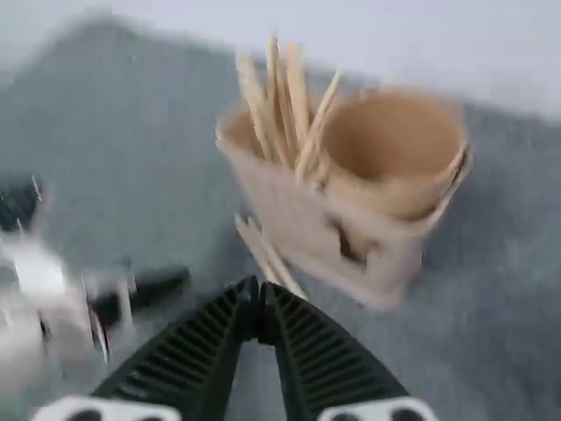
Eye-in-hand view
Q1. Estimate how far the surface at 172,219 lies from the surface at 358,118 in the physical scene. Report lengths in mm.
A1. Around 254 millimeters

Q2. I want to know how far the surface at 172,219 is from the camera. Report lengths in mm.
A2. Around 428 millimeters

Q3. What distance is the surface at 292,373 from the camera at (mm)?
A3. Around 87 millimeters

